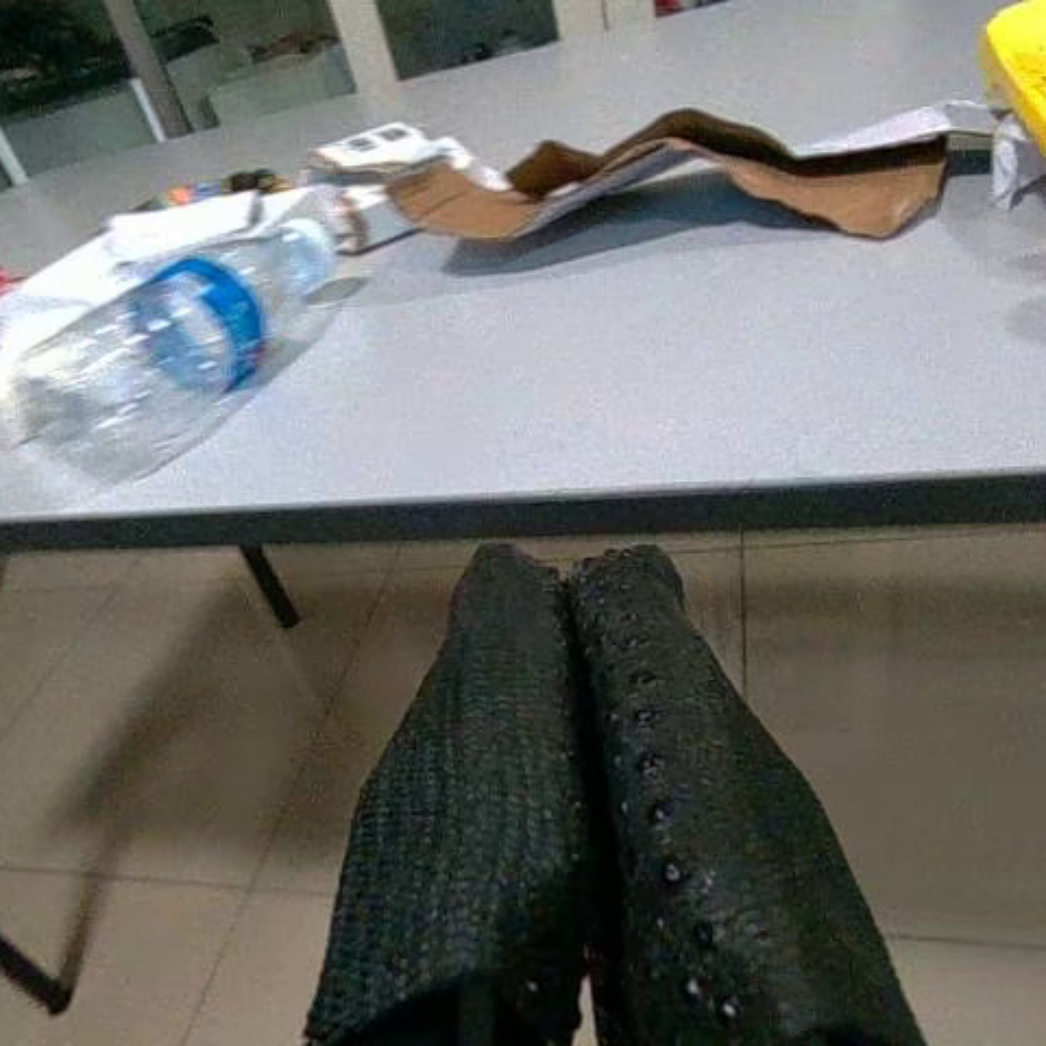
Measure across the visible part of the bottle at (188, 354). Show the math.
True span ~ 5.8 cm
Edges: (141, 281), (226, 413)
Apparent span = sqrt((226 - 141)**2 + (413 - 281)**2) = 157 px
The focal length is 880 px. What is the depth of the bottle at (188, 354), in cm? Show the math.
Distance from the camera = focal length * true span / apparent span = 880 * 5.8 / 157 = 32.5 cm
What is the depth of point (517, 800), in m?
0.059
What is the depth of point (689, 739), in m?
0.063
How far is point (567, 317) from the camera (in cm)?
33.2
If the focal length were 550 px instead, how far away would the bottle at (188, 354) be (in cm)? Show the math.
Distance from the camera = focal length * true span / apparent span = 550 * 5.8 / 157 = 20.3 cm
